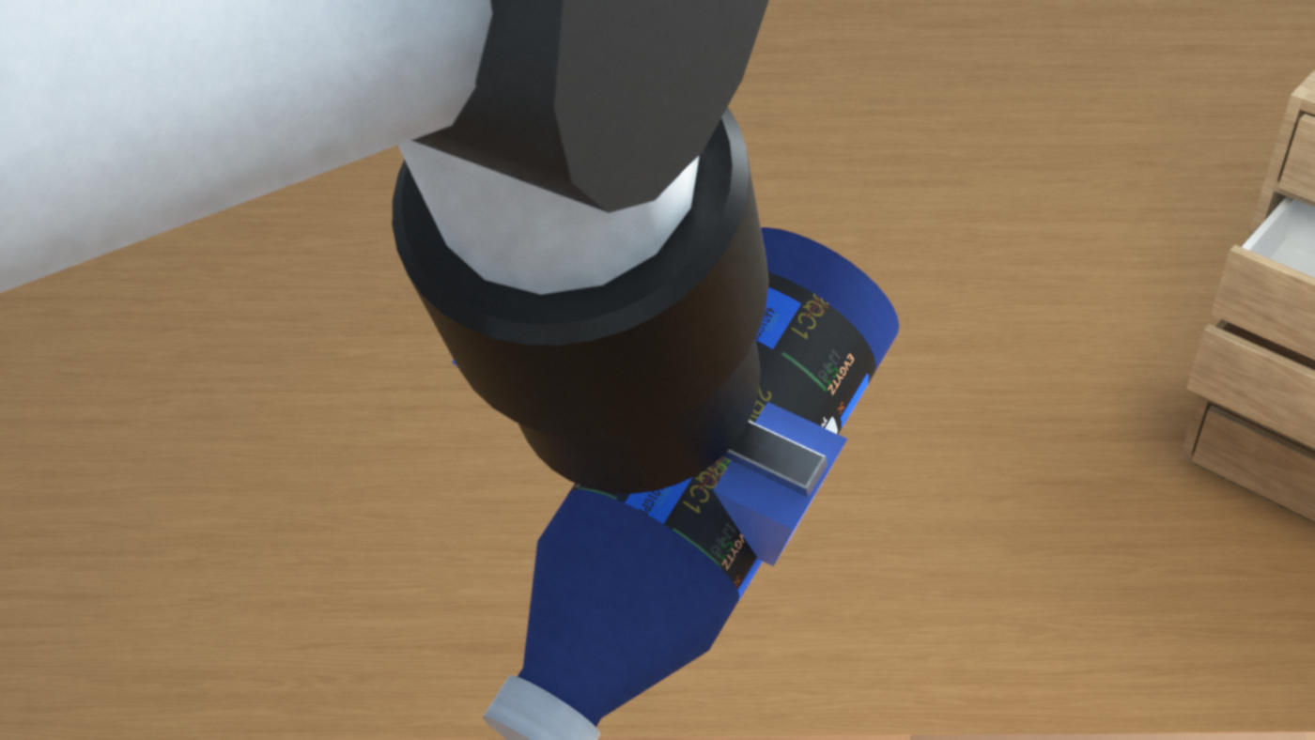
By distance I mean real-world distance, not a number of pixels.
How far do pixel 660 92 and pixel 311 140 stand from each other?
0.07 meters

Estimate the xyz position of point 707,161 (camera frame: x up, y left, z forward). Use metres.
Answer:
(0.042, -0.010, 0.331)

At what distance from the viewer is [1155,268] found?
2.35 meters

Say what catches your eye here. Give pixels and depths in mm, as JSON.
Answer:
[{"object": "bottle", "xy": [679, 543], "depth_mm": 444}]

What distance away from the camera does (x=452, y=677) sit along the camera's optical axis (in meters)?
1.83

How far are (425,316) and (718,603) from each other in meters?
1.86

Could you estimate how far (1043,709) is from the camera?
1.79 m

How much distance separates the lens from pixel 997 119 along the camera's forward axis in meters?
2.63

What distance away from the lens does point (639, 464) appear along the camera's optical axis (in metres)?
0.38

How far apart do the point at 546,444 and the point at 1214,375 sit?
5.108ft

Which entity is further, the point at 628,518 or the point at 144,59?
the point at 628,518

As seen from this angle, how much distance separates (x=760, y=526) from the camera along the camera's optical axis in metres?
0.41

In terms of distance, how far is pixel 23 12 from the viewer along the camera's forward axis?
0.17 metres

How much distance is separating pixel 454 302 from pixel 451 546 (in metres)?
1.67

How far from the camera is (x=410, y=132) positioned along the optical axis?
24.4 cm

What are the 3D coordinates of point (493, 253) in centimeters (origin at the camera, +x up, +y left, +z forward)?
(2.2, 3.1, 31.4)
